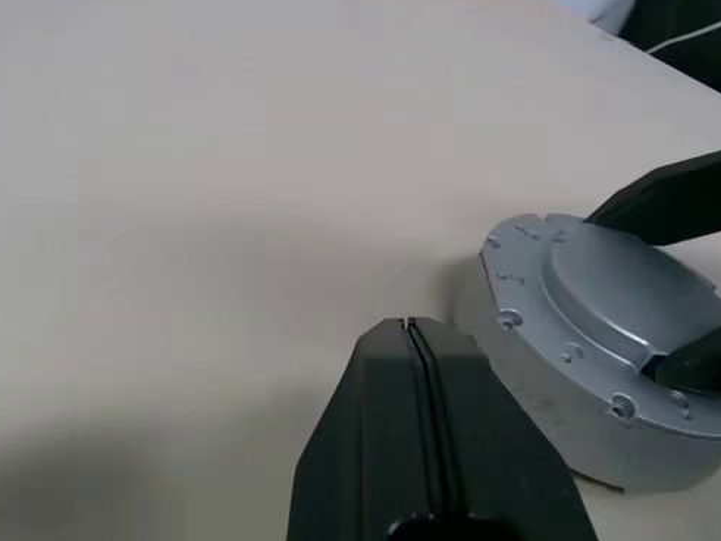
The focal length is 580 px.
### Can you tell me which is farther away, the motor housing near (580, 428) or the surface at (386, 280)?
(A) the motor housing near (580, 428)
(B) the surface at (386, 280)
(B)

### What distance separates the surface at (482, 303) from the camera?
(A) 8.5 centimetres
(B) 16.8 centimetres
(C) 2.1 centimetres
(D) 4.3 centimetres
(B)

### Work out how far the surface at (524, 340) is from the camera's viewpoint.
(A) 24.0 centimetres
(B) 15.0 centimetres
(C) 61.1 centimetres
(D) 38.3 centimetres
(B)

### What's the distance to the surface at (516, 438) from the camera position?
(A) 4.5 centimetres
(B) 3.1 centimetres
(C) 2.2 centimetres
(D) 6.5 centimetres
(D)

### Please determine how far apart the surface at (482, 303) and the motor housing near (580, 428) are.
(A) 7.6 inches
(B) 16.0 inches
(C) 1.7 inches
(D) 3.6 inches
(C)

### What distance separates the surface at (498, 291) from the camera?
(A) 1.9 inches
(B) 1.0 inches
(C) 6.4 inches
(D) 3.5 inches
(C)

